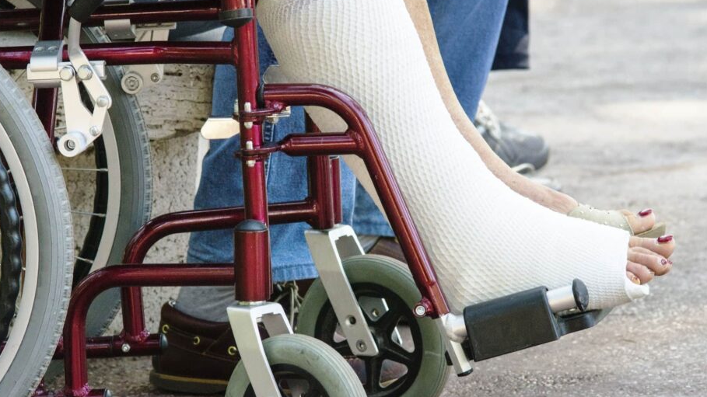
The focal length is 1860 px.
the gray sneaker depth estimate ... 3.10 meters
